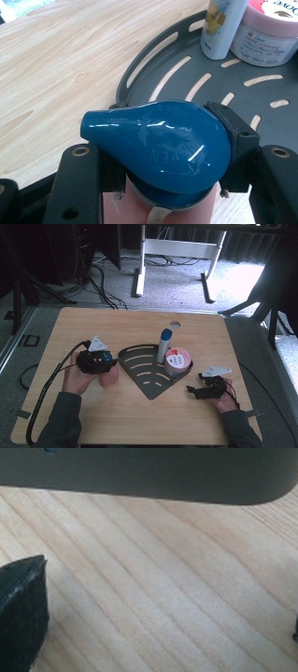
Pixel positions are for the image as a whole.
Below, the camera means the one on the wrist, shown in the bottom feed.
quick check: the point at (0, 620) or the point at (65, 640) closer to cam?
the point at (0, 620)
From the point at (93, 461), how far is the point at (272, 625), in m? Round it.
0.07 meters
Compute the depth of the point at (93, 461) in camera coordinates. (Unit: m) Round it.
0.11 meters
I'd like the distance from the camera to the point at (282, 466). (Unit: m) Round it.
0.11 meters
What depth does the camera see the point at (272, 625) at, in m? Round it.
0.11 meters
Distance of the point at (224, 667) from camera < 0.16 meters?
yes
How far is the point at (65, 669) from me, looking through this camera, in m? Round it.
0.10 meters
